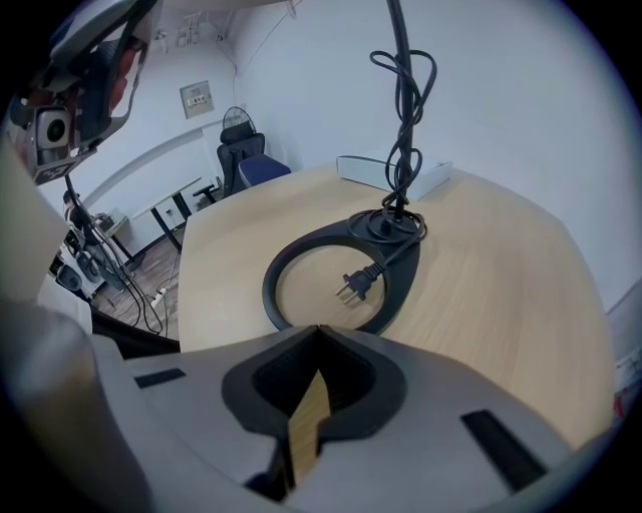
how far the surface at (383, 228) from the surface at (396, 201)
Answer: Approx. 4.0 centimetres
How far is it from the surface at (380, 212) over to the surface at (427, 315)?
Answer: Approx. 14.6 centimetres
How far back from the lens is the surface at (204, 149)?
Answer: Approx. 176.1 centimetres
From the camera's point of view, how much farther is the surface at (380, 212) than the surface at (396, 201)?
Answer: Approx. 3.2 centimetres
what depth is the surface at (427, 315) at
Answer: Approx. 11.8 centimetres
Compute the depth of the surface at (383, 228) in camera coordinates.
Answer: Approx. 17.7 centimetres
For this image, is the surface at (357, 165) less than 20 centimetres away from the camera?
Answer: No
